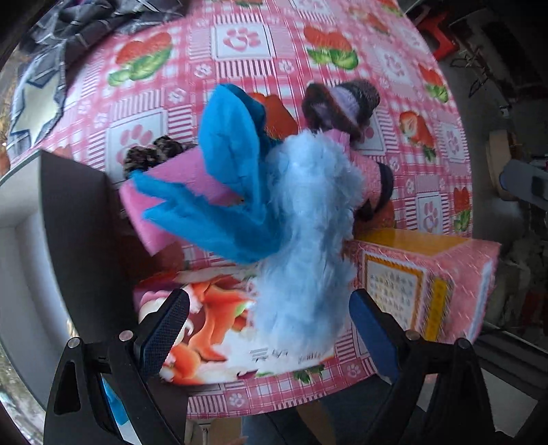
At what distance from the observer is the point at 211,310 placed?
0.129m

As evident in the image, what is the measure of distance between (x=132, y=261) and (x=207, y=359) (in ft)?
0.385

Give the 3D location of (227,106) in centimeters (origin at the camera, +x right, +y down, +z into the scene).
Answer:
(-2.3, -7.1, 10.1)

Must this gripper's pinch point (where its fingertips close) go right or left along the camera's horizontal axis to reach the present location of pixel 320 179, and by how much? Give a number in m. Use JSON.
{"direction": "right", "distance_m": 0.028}

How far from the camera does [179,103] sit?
0.542 ft

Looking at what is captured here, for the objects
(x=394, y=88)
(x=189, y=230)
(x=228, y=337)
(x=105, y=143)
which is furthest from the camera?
(x=394, y=88)

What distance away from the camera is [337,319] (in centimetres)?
10.5

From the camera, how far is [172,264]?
0.596ft

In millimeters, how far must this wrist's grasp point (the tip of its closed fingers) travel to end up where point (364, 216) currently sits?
120

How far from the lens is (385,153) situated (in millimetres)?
216

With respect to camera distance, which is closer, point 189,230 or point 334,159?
point 189,230

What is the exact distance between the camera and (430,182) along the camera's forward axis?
0.238m

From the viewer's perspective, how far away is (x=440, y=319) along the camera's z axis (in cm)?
7.4

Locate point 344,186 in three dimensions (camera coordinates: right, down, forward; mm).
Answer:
(45, -28, 118)

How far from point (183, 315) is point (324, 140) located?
4.89 inches

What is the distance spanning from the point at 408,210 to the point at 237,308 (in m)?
0.241

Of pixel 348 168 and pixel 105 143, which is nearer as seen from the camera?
pixel 348 168

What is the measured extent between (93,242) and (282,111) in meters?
0.211

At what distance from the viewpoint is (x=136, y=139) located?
0.527ft

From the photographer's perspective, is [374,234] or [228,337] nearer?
[228,337]

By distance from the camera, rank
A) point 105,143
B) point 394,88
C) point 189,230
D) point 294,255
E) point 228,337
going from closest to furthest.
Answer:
point 189,230 < point 294,255 < point 228,337 < point 105,143 < point 394,88

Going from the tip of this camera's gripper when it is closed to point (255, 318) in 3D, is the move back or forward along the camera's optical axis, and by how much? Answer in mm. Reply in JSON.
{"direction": "back", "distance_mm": 23}

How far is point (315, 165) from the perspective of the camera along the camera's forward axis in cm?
10.7

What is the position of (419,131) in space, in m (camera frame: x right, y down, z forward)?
(0.224, -0.152, 0.228)

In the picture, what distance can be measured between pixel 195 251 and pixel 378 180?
177mm

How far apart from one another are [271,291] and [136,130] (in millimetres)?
194

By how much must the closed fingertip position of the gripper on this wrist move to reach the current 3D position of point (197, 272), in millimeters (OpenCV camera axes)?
(-57, -3, 29)
